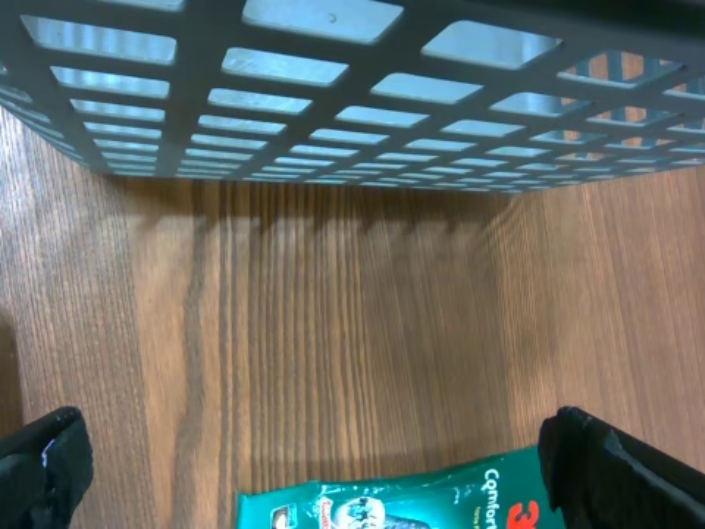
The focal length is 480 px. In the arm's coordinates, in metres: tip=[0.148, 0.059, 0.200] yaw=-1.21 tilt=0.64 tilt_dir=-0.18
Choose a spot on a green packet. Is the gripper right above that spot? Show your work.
Green packet: at (485, 494)
Spot straight below the gripper: (193, 345)
Error right in the picture ≈ 0.208 m
Error up in the picture ≈ -0.109 m
Picture right, in the arm's axes = (cos(yaw), sin(yaw)) = (cos(-1.21), sin(-1.21)) = (0.353, -0.936)
Picture up, in the arm's axes = (-sin(yaw), cos(yaw)) = (0.936, 0.353)
Move = error right × picture right + error up × picture up = 0.208 × (0.353, -0.936) + (-0.109) × (0.936, 0.353) = (-0.029, -0.233) m
New position = tip + move = (0.148, 0.059) + (-0.029, -0.233) = (0.119, -0.174) m
Distance to move = √((-0.029)² + (-0.233)²) = 0.235 m
Lined up (within 0.02 m)? 0.235 ≥ 0.02, so no
